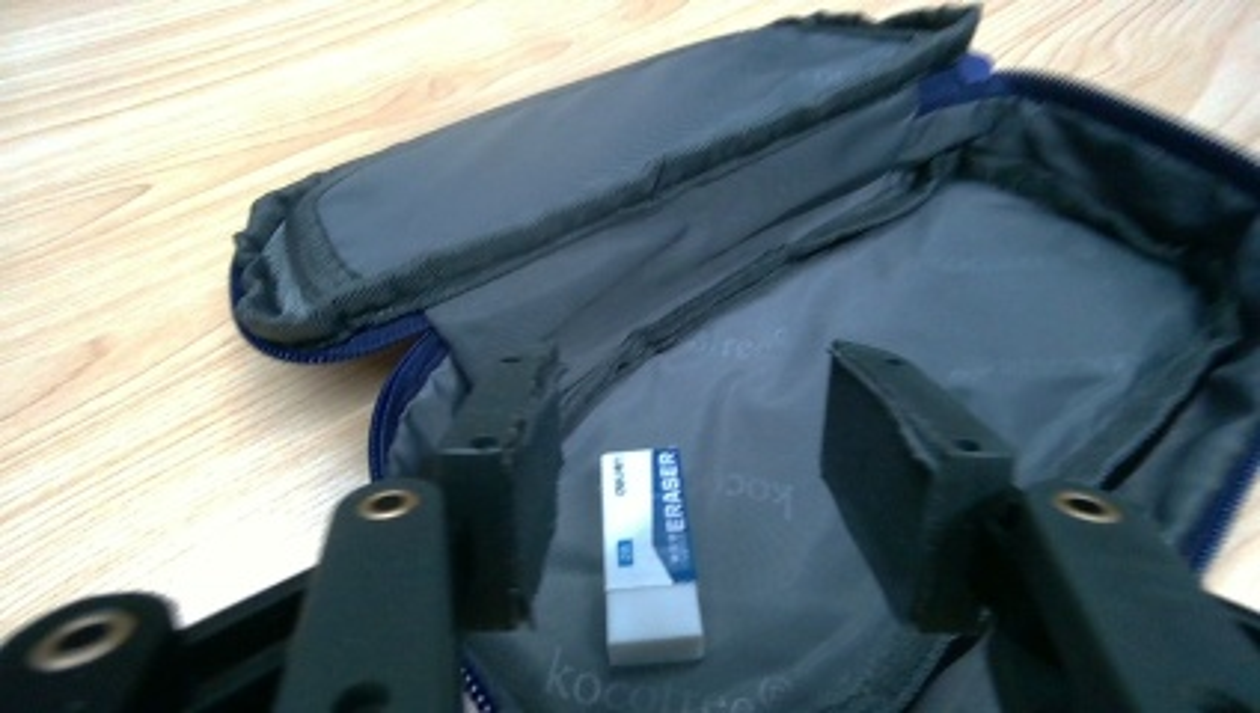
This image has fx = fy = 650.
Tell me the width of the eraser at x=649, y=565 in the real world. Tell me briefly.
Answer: Approximately 0.017m.
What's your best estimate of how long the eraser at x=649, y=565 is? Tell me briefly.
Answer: Somewhere around 0.042m.
